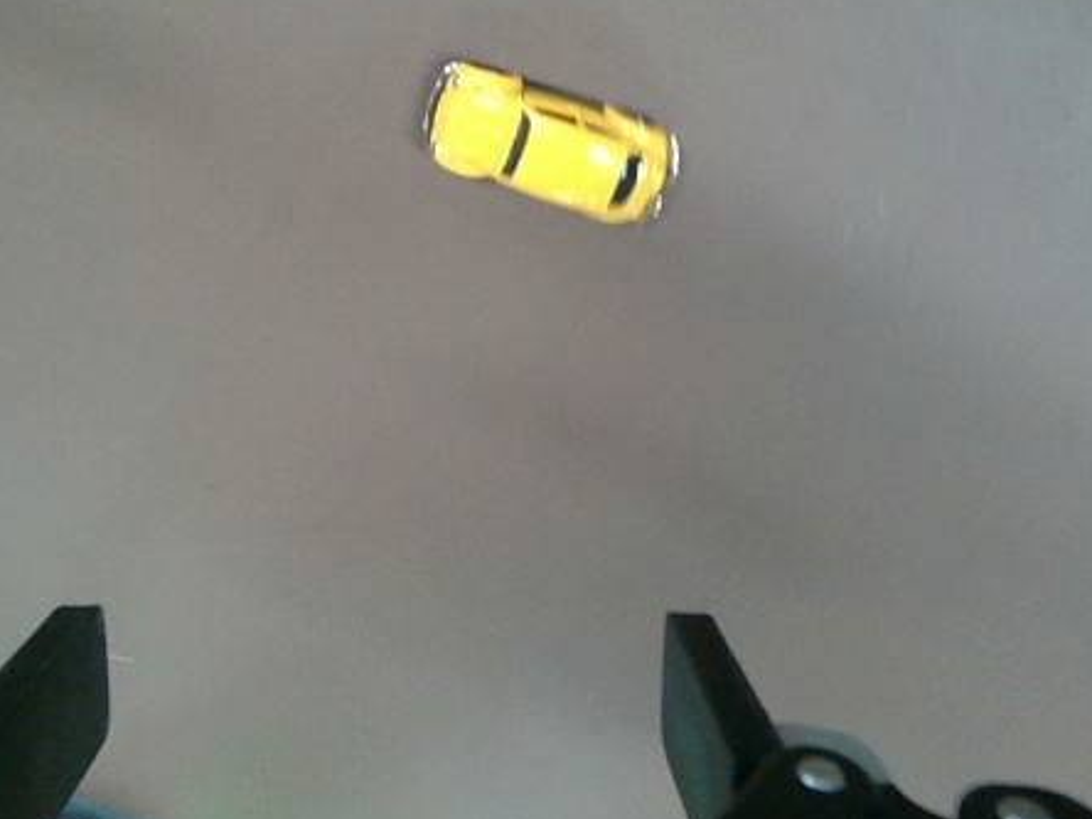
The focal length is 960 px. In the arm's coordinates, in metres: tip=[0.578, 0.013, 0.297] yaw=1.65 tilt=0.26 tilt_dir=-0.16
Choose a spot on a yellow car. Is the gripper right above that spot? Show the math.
Yellow car: at (589, 158)
Where the gripper would land: (465, 180)
Error right in the image ≈ 0.055 m
Error up in the image ≈ 0.019 m
Image right, in the arm's axes = (cos(yaw), sin(yaw)) = (cos(1.65), sin(1.65)) = (-0.079, 0.997)
Image up, in the arm's axes = (-sin(yaw), cos(yaw)) = (-0.997, -0.079)
Move = error right × image right + error up × image up = 0.055 × (-0.079, 0.997) + 0.019 × (-0.997, -0.079) = (-0.023, 0.053) m
New position = tip + move = (0.578, 0.013) + (-0.023, 0.053) = (0.555, 0.066) m
Length of the move = √((-0.023)² + 0.053²) = 0.058 m
Lined up (within 0.02 m)? 0.058 ≥ 0.02, so no
